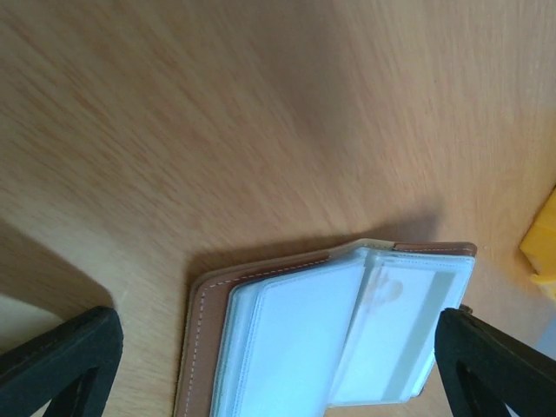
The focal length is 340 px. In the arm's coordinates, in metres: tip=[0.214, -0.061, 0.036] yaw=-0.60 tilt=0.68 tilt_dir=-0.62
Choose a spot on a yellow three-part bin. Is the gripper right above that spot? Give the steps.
Yellow three-part bin: at (537, 245)
Going straight down, the gripper lands at: (232, 282)
Gap right in the picture ≈ 0.323 m
Gap up in the picture ≈ -0.106 m (as if seen from straight overhead; perspective puts the point's pixel above the landing spot)
Picture right, in the arm's axes = (cos(yaw), sin(yaw)) = (cos(-0.60), sin(-0.60)) = (0.825, -0.565)
Picture up, in the arm's axes = (-sin(yaw), cos(yaw)) = (0.565, 0.825)
Move = gap right * picture right + gap up * picture up = 0.323 * (0.825, -0.565) + (-0.106) * (0.565, 0.825) = (0.207, -0.270) m
Goal = tip + move = (0.214, -0.061) + (0.207, -0.270) = (0.421, -0.331) m
Distance to move = sqrt(0.207^2 + (-0.270)^2) = 0.340 m
Lined up (within 0.02 m)? 0.340 >= 0.02, so no
